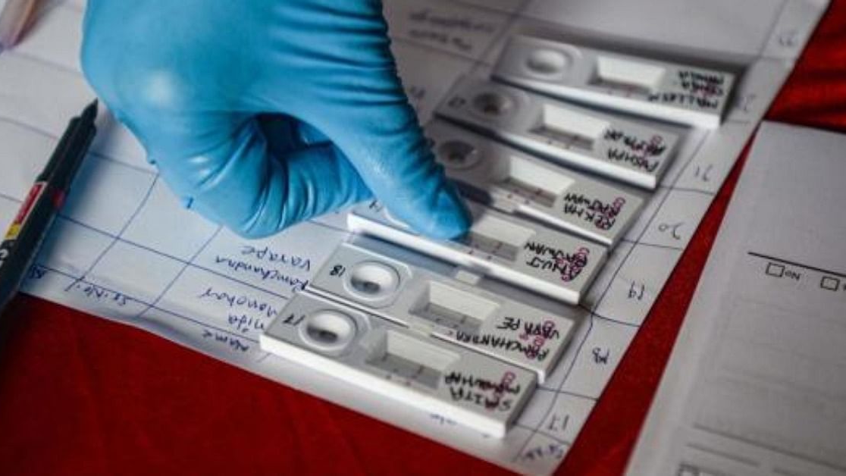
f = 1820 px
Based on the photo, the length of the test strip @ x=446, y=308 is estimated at 0.07 m.
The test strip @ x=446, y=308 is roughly 0.02 m across.
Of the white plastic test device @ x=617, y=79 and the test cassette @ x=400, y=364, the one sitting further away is the white plastic test device.
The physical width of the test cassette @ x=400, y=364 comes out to 0.02 m.
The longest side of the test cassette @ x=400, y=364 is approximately 0.07 m.
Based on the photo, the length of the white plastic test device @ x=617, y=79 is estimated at 0.07 m.
